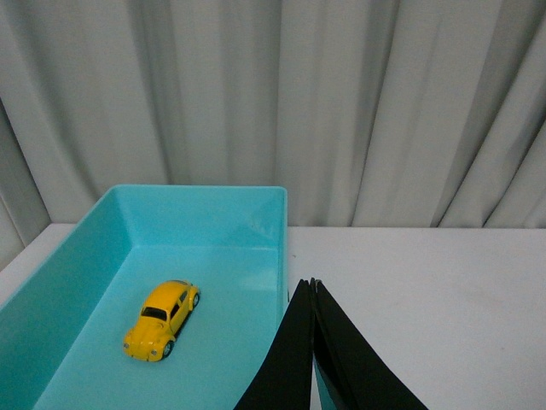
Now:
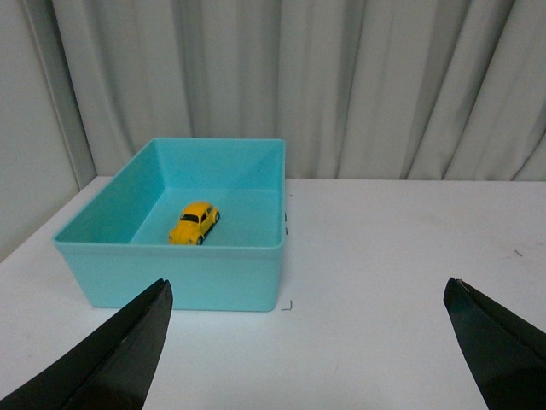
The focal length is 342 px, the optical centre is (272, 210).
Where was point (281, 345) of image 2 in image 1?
hidden
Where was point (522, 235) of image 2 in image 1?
out of view
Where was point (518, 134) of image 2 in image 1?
out of view
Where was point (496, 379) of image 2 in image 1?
on the gripper
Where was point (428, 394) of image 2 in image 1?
out of view
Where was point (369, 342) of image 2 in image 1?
hidden
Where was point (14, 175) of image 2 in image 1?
out of view
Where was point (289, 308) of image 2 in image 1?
hidden
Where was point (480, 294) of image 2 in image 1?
on the gripper
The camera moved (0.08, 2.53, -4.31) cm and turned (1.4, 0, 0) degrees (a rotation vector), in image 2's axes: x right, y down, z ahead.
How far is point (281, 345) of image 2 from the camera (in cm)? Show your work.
In image 1: hidden, so can't triangulate
Depth: about 38.1 cm
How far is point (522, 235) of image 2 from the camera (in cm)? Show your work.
In image 1: out of view, so can't triangulate
Depth: about 57.3 cm
